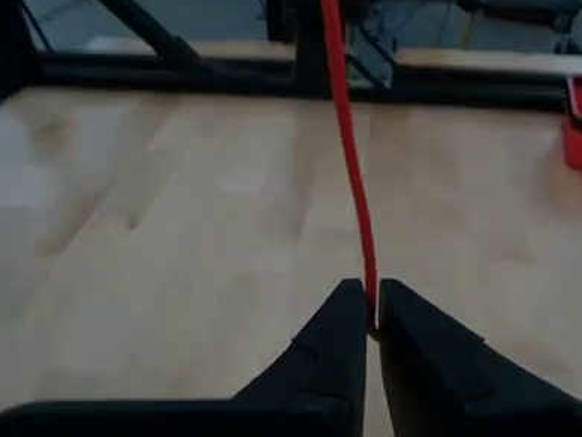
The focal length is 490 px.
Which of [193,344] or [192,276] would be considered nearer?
[193,344]

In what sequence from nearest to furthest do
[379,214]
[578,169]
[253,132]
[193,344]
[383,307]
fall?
[383,307]
[193,344]
[379,214]
[578,169]
[253,132]

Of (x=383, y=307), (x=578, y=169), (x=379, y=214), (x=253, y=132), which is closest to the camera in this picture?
(x=383, y=307)

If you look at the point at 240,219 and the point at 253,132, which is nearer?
the point at 240,219

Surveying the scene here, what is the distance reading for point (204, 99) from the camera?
55.7 cm

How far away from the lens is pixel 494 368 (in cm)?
6.2

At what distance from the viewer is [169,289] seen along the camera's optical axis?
330 mm

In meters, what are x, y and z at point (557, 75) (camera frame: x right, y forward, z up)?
(0.306, 0.533, 0.165)

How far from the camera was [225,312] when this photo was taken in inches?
12.34

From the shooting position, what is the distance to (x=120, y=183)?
43.1cm

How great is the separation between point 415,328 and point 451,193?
0.35m

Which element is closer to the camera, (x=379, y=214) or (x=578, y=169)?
(x=379, y=214)

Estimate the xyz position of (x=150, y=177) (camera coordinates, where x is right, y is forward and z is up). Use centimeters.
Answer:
(-12.3, 43.8, 3.6)

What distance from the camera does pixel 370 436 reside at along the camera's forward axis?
0.24m

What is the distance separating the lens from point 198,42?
687 mm

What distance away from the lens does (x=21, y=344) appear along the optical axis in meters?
0.30

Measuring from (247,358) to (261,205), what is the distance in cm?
14.6

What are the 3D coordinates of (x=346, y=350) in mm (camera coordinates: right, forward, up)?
(8, 69, -19)

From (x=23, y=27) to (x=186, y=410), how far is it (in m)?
0.65

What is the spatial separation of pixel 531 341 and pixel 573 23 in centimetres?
292.7

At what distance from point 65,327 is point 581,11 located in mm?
2984

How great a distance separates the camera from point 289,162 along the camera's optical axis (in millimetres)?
447

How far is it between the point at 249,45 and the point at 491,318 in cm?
51.1
